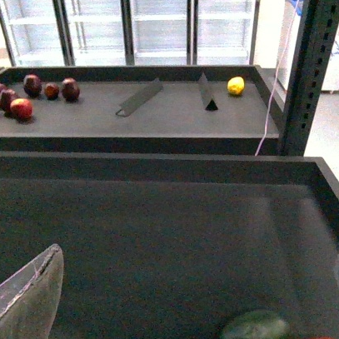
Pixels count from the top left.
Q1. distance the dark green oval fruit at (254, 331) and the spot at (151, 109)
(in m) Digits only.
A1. 0.966

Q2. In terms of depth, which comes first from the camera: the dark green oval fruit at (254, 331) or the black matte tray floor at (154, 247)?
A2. dark green oval fruit

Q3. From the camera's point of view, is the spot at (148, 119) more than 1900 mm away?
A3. Nope.

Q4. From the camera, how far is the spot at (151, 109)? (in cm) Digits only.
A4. 128.7

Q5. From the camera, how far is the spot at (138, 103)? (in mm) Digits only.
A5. 1319

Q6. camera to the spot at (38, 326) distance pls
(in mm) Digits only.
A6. 83

